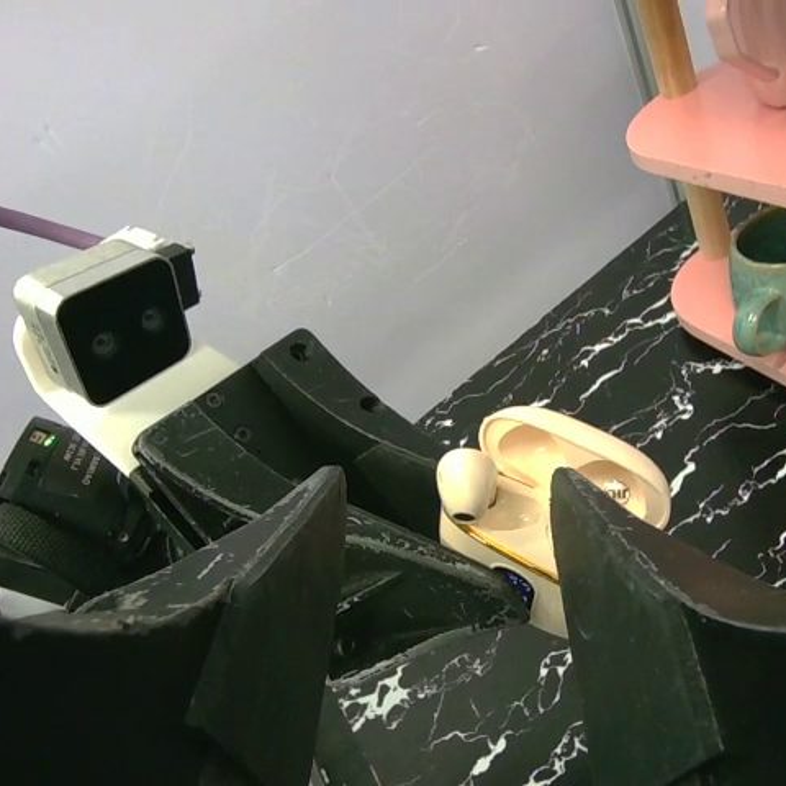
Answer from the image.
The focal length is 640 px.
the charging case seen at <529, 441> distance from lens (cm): 16.8
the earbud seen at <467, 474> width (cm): 1.4
